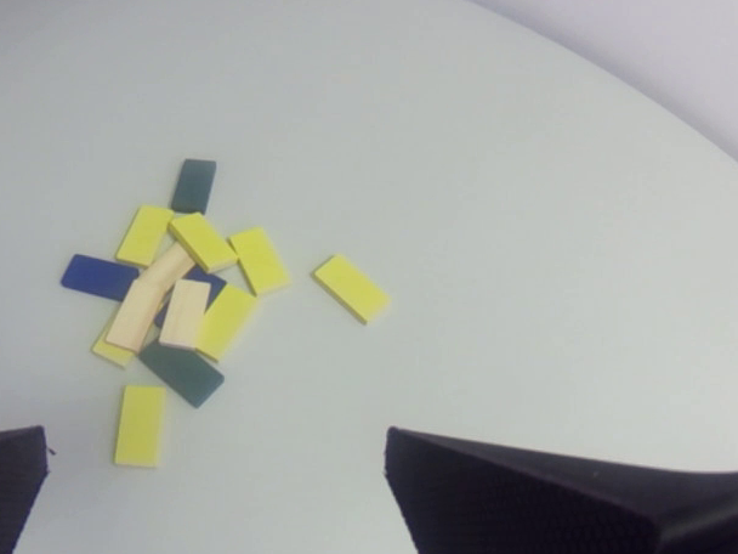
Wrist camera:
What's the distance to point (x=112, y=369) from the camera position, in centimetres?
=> 26.3 cm
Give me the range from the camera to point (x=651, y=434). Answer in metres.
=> 0.304 m
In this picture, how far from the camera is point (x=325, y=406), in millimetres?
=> 277 mm
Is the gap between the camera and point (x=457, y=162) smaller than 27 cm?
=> no
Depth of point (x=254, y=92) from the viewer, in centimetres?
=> 39.6 cm
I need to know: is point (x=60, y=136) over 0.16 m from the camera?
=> yes
